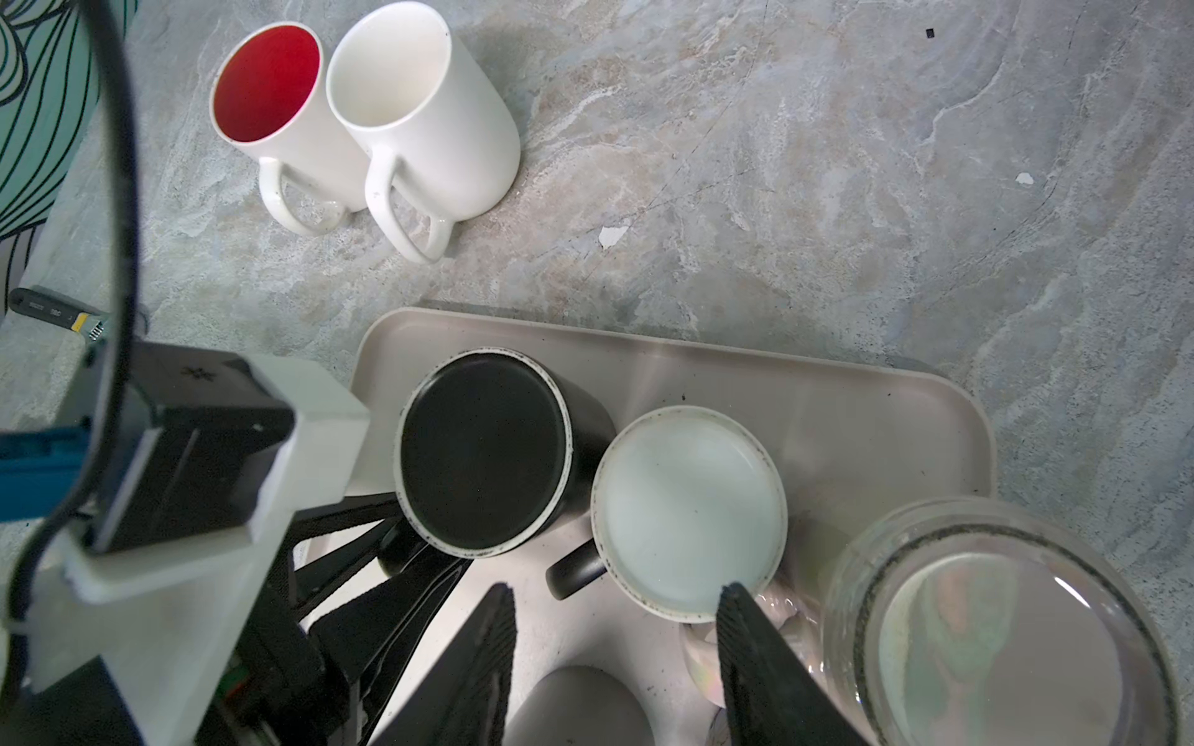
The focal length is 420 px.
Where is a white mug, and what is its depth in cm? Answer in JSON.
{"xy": [437, 172], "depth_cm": 25.7}
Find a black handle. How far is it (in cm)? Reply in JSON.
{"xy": [582, 566], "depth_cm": 18.5}
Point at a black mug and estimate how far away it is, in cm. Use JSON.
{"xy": [504, 439], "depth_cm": 17.0}
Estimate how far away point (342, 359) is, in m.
0.308
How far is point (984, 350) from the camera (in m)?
0.232
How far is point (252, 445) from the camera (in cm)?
8.7
